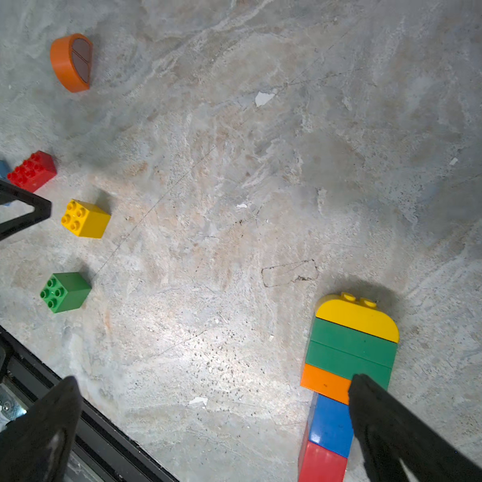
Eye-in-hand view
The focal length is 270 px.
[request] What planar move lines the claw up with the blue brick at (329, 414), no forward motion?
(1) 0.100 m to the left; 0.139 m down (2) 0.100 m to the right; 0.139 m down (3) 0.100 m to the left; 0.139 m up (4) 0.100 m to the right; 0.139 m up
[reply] 2
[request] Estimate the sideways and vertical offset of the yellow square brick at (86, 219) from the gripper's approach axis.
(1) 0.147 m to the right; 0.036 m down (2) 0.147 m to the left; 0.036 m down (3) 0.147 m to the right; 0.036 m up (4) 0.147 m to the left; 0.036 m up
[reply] 2
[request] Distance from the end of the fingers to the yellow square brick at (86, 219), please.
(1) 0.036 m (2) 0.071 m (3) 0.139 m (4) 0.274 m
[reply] 4
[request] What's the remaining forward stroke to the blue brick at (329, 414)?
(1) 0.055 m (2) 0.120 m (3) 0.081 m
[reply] 3
